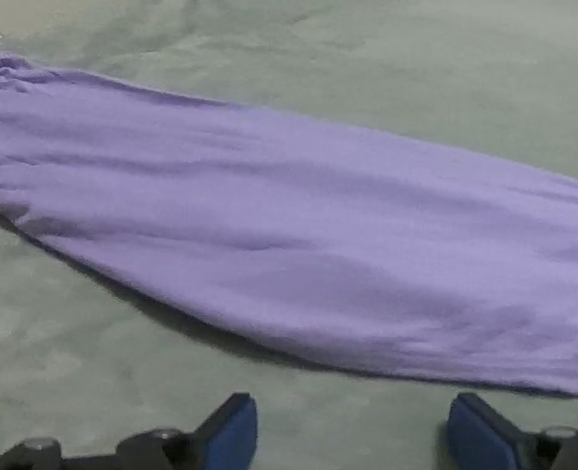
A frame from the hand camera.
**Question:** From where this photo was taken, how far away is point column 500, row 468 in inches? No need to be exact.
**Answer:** 4 inches

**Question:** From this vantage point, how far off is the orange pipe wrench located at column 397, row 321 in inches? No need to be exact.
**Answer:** No orange pipe wrench in view, so I can't say.

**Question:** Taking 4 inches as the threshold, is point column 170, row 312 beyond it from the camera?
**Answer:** Yes

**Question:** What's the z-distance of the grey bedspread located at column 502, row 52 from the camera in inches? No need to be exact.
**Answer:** 18 inches

